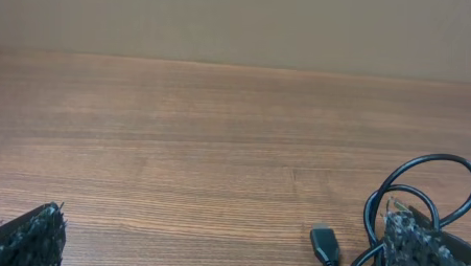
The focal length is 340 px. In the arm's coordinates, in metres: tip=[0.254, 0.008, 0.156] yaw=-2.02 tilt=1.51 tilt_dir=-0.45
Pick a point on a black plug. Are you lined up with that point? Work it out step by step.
Black plug: at (326, 249)
Spot straight below the gripper: below the image
Error right in the image ≈ 0.091 m
Error up in the image ≈ 0.118 m
Image right, in the arm's axes = (cos(yaw), sin(yaw)) = (cos(-2.02), sin(-2.02)) = (-0.434, -0.901)
Image up, in the arm's axes = (-sin(yaw), cos(yaw)) = (0.901, -0.434)
Move = error right · image right + error up · image up = 0.091 · (-0.434, -0.901) + 0.118 · (0.901, -0.434) = (0.067, -0.133) m
Goal = tip + move = (0.254, 0.008) + (0.067, -0.133) = (0.321, -0.125) m
Length of the move = √(0.067² + (-0.133)²) = 0.149 m
Lined up (within 0.02 m)? 0.149 ≥ 0.02, so no
